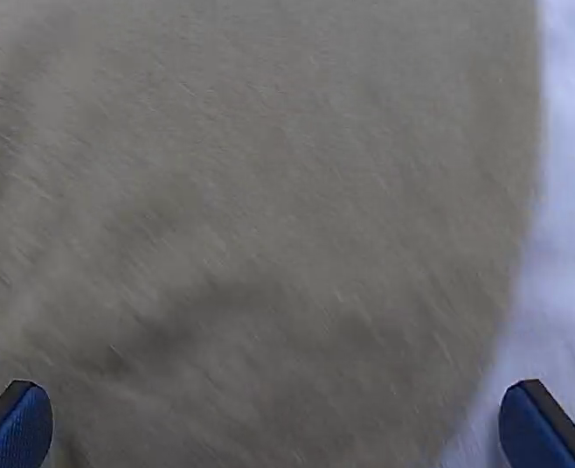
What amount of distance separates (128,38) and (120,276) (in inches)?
3.82

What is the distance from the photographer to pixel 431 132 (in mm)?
150

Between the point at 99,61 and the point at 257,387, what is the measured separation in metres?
0.126

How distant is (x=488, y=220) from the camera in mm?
135

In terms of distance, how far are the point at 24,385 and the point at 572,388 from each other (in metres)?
0.126

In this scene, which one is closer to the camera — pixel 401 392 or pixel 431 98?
pixel 401 392

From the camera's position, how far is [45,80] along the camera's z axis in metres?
0.173

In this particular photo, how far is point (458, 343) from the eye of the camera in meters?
0.120

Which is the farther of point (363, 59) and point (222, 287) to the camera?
point (363, 59)

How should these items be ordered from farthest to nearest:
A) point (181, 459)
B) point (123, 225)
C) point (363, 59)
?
point (363, 59) > point (123, 225) > point (181, 459)

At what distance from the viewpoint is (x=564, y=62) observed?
16.3 cm

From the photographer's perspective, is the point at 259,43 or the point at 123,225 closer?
the point at 123,225

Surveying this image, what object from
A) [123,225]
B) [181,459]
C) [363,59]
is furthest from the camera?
[363,59]

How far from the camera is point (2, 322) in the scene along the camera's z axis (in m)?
0.128

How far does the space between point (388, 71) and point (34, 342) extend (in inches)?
5.16

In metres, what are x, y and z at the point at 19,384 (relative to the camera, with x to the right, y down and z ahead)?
(-0.056, 0.032, 0.101)

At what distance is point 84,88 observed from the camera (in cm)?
16.9

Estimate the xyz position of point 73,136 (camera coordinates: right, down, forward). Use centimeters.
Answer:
(-6.6, -3.1, 15.7)

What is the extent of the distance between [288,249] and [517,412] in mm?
66

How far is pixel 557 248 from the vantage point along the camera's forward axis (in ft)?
0.429

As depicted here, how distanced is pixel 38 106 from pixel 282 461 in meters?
0.137

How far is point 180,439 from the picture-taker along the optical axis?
4.50 inches

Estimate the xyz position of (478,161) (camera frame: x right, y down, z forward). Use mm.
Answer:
(54, -20, 144)
